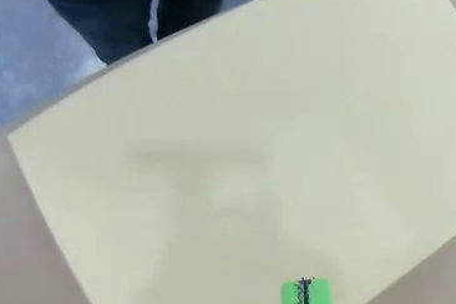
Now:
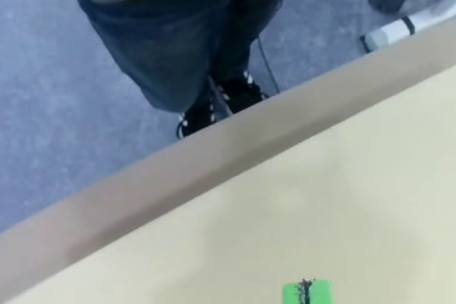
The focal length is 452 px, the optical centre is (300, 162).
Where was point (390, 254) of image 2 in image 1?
[328, 78]
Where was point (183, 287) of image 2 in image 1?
[169, 101]
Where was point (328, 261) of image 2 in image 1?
[280, 81]
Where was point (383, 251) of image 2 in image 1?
[322, 75]
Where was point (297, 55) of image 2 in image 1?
hidden
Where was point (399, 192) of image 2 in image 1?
[332, 34]
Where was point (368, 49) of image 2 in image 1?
hidden
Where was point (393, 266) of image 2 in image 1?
[331, 86]
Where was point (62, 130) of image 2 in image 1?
hidden
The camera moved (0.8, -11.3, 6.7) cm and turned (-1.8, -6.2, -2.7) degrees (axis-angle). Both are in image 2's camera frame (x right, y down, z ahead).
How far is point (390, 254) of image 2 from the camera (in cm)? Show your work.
Same point in image 1: (328, 78)
Lens distortion: small
With the camera's turn undone = (328, 78) rotated by (1.8, 6.2, 2.7) degrees = (382, 65)
Shift in y = 65 - 254 = -189 px
Pixels from centre = 65 - 162 = -97 px
Depth = (focal length * move down - pixels from centre * move ahead) / shift = (452 * (-11.3) - (-97) * 6.7) / (-189) = (-5107.6 - (-649.9)) / (-189) = -4457.7 / (-189) = 23.6 cm
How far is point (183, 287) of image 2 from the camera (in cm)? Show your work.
Same point in image 1: (169, 101)
Lens distortion: too large to triangulate
Depth by eye ~ 21.6 cm
